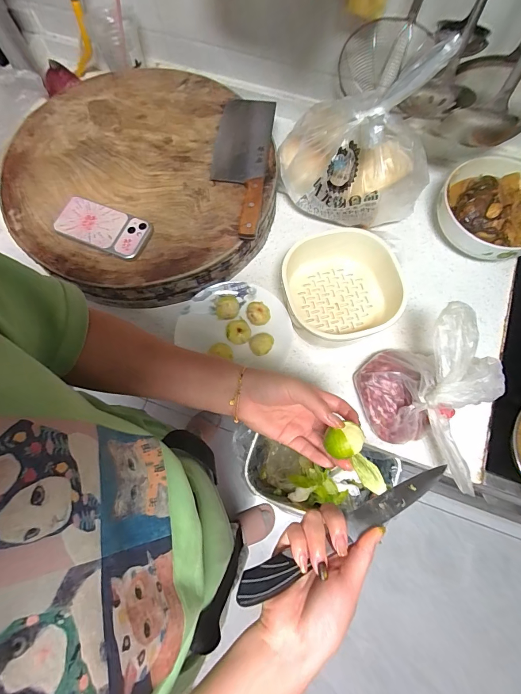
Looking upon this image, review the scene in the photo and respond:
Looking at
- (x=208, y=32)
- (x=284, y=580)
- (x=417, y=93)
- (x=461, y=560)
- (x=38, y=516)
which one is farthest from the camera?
(x=461, y=560)

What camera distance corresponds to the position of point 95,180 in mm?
586

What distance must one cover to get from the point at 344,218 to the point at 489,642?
1.382 meters

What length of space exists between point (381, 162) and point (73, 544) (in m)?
0.568

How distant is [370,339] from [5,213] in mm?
643

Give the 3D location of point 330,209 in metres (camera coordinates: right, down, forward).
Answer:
(0.115, -0.227, 0.556)

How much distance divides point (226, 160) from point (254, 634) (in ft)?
2.104

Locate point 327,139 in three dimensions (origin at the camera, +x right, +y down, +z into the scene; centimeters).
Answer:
(10.4, -32.2, 52.4)

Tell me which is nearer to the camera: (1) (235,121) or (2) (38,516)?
(2) (38,516)

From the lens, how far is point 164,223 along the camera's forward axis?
55.5cm

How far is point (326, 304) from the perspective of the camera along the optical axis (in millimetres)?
577

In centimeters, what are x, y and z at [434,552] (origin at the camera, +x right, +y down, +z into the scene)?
(60.4, 71.3, 117.2)

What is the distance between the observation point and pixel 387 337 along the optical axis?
1.848ft

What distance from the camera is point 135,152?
23.74 inches

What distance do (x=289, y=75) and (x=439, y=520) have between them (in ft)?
4.569

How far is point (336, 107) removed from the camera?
20.76 inches

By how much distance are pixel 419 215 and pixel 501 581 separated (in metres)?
1.248

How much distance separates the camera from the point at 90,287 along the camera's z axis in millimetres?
526

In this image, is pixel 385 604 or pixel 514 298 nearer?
pixel 514 298

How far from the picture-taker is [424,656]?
3.567 feet

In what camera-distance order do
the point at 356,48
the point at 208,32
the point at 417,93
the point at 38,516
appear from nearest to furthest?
the point at 38,516
the point at 417,93
the point at 356,48
the point at 208,32

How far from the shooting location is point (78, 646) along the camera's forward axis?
17.1 centimetres

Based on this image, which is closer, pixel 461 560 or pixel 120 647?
pixel 120 647
